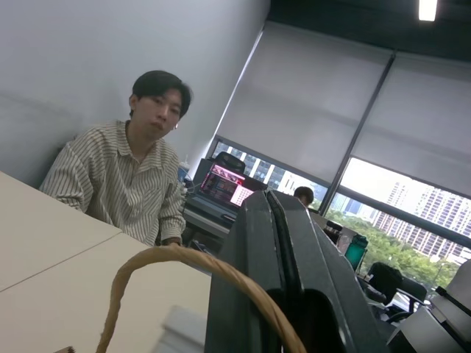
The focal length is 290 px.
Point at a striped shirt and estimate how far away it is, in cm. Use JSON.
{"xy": [96, 176], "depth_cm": 90.0}
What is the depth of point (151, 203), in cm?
104.8
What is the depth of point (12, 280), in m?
0.382
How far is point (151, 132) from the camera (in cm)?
95.1
